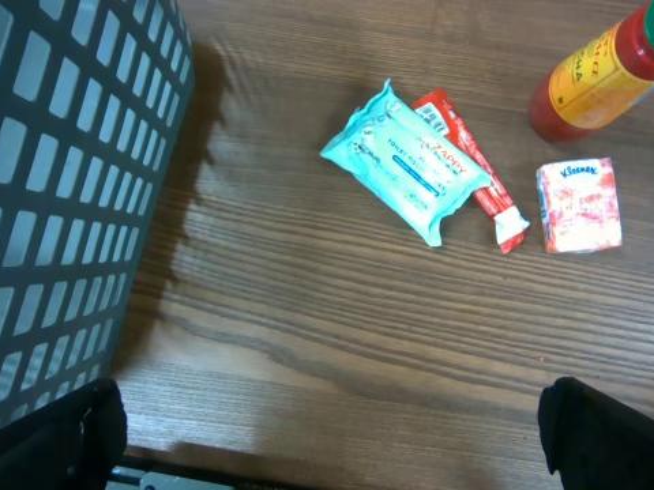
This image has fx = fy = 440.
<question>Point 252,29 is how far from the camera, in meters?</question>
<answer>0.399 m</answer>
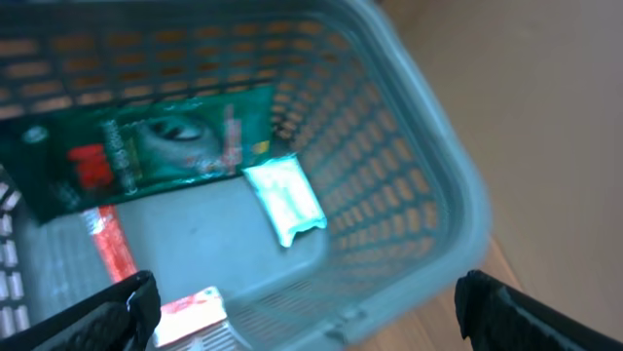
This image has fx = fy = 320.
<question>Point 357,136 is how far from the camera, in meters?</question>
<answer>0.366 m</answer>
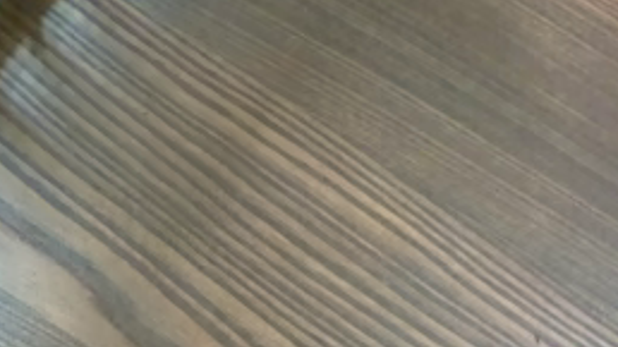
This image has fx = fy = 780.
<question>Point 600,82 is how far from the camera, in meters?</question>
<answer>0.407 m</answer>
